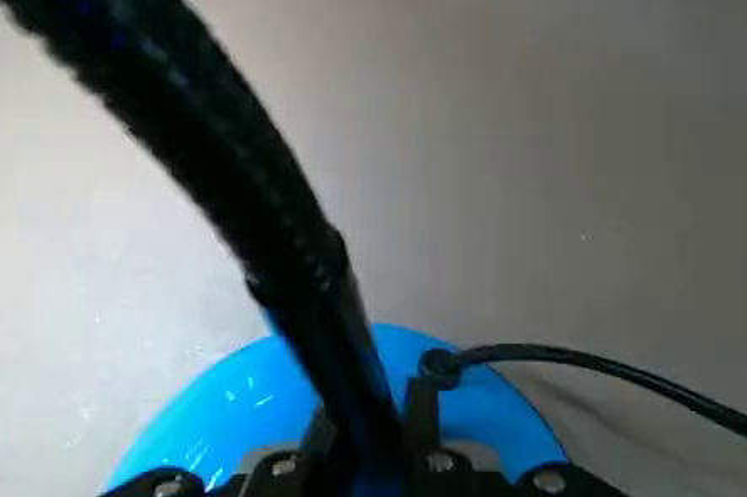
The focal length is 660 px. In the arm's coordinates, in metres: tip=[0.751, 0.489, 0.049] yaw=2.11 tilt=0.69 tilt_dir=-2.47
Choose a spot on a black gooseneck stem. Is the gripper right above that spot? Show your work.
Black gooseneck stem: at (216, 192)
Going straight down, the gripper lands at: (384, 406)
Gap right in the image: about 0.001 m
Gap up in the image: about -0.005 m (as if seen from straight overhead; perspective puts the point's pixel above the landing spot)
Image right, in the arm's axes = (cos(yaw), sin(yaw)) = (cos(2.11), sin(2.11)) = (-0.513, 0.858)
Image up, in the arm's axes = (-sin(yaw), cos(yaw)) = (-0.858, -0.513)
Move = gap right * image right + gap up * image up = 0.001 * (-0.513, 0.858) + (-0.005) * (-0.858, -0.513) = (0.004, 0.003) m
Goal = tip + move = (0.751, 0.489) + (0.004, 0.003) = (0.755, 0.492) m
Distance to move = sqrt(0.004^2 + 0.003^2) = 0.005 m
Lined up (within 0.02 m)? 0.005 < 0.02, so yes
